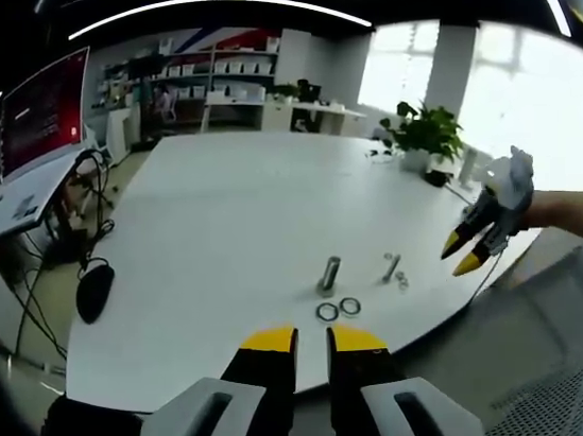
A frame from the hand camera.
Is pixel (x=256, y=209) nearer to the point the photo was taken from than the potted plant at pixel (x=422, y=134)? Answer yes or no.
Yes.
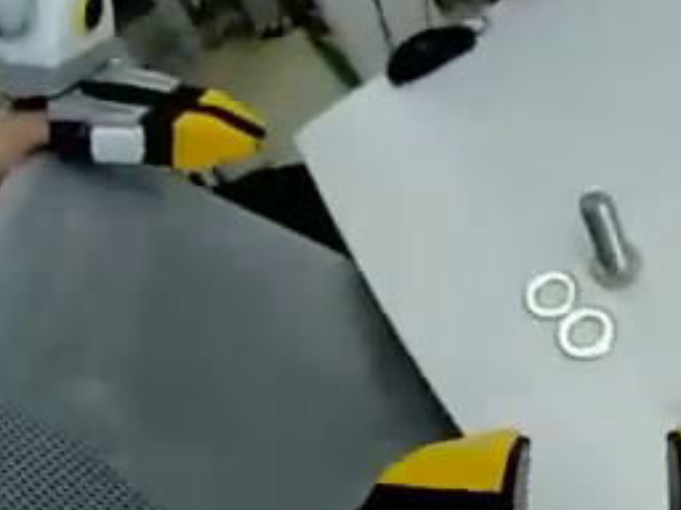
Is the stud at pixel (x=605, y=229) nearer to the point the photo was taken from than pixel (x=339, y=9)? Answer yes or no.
Yes.
